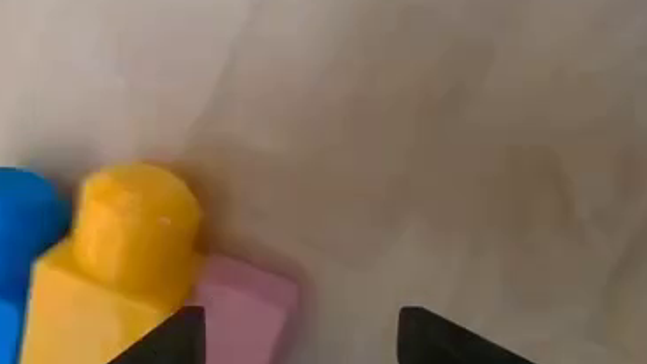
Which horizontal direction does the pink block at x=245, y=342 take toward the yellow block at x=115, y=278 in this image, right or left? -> left
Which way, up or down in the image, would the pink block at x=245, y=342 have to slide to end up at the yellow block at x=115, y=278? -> up
